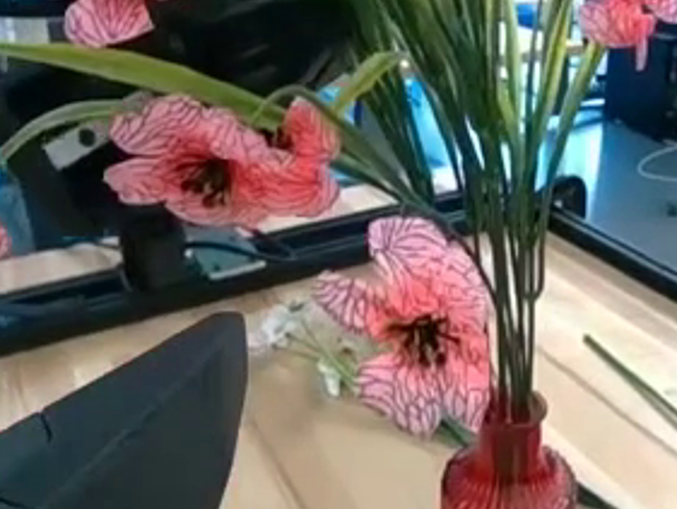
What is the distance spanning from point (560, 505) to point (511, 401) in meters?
0.052

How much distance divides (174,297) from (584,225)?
1.258 feet

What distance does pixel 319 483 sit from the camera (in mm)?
471

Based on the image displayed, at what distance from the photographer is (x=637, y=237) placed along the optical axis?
100.49 inches

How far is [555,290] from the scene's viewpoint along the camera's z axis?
0.652 metres

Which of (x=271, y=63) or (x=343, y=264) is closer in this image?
(x=271, y=63)

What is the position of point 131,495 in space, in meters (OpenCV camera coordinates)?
(-0.018, 0.022, 0.074)

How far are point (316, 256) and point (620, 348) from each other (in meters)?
0.275

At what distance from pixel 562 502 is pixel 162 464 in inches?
10.86

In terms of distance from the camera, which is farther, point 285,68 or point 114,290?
point 114,290

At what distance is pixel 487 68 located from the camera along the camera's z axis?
234 millimetres

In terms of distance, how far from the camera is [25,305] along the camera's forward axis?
26.22 inches

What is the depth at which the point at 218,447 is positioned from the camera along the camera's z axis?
3.79 inches

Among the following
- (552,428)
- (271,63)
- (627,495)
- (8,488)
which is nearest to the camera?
(8,488)

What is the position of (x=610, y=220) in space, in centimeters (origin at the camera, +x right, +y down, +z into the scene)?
(96.7, -12.0, 268.7)

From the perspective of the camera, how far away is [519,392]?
303 millimetres

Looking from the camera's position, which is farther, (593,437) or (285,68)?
(593,437)

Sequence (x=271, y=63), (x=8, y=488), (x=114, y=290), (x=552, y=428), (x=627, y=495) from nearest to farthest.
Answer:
(x=8, y=488) → (x=271, y=63) → (x=627, y=495) → (x=552, y=428) → (x=114, y=290)

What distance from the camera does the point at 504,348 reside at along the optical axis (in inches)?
11.51

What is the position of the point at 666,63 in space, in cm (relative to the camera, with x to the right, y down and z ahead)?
(143.4, -83.4, 325.5)

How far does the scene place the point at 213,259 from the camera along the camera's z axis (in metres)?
0.695

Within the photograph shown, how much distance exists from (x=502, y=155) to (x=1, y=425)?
0.431m

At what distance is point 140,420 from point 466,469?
0.277m
